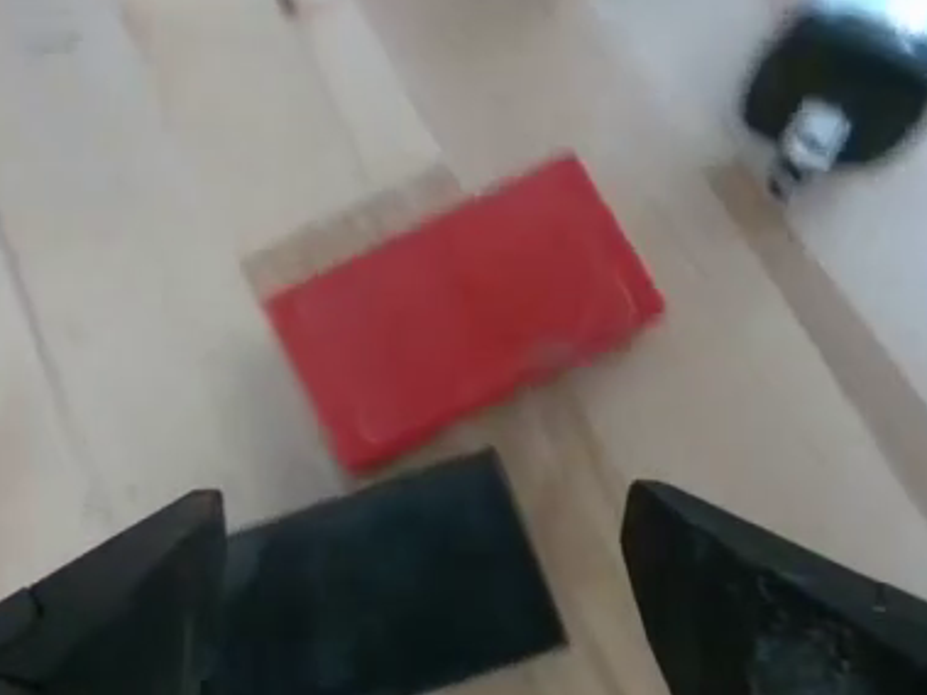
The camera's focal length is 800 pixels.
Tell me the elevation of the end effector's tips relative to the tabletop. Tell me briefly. To bring its tips level with the tabletop, the hand must descend 0.037 m.
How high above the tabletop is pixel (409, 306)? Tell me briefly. Measured up from the tabletop, pixel (409, 306) is at 0.017 m.
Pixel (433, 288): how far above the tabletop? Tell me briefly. Pixel (433, 288) is 0.017 m above the tabletop.
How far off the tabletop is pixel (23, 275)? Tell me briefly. Pixel (23, 275) is 0.000 m above the tabletop.
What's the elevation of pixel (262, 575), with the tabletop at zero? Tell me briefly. Relative to the tabletop, the height of pixel (262, 575) is 0.017 m.
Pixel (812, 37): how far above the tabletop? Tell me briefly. Measured up from the tabletop, pixel (812, 37) is at 0.025 m.
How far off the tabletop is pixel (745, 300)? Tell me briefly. Relative to the tabletop, the height of pixel (745, 300) is 0.000 m.
